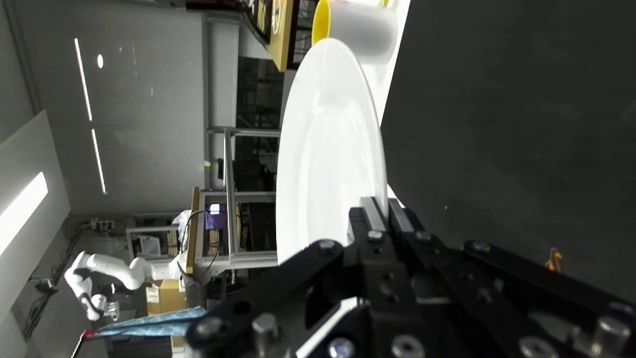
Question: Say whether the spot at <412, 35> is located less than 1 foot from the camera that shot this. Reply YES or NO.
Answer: NO

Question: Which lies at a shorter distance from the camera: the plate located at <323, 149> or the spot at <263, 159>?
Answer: The plate located at <323, 149>

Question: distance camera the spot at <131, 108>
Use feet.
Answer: Approximately 12.3 feet

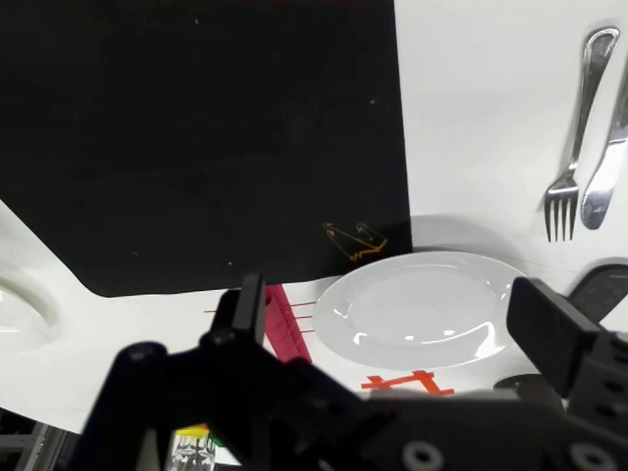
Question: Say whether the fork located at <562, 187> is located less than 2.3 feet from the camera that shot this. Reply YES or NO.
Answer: YES

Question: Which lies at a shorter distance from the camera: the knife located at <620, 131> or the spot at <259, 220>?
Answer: The knife located at <620, 131>

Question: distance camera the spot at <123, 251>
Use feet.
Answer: Approximately 1.5 feet

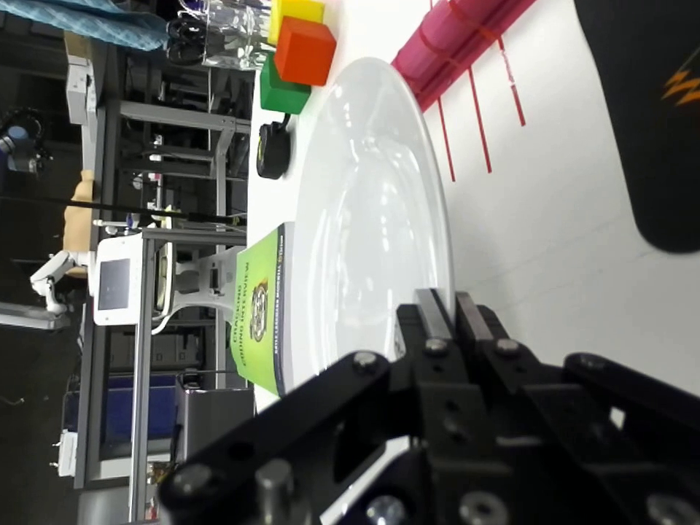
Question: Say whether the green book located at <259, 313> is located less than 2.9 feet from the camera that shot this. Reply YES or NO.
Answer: YES

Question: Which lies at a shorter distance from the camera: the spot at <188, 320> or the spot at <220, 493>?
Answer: The spot at <220, 493>

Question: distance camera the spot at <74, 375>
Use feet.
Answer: Approximately 15.1 feet

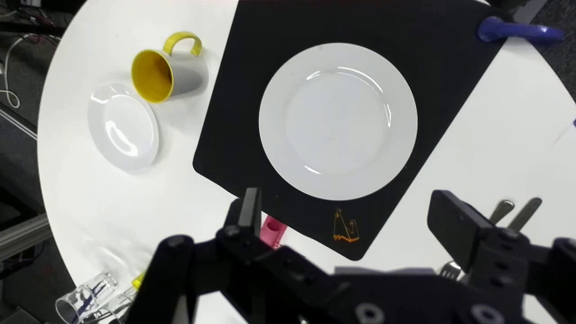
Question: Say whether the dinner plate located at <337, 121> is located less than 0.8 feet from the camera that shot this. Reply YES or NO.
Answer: NO

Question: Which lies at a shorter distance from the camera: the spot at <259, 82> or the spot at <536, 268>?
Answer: The spot at <536, 268>

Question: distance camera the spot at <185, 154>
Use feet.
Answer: Approximately 2.0 feet

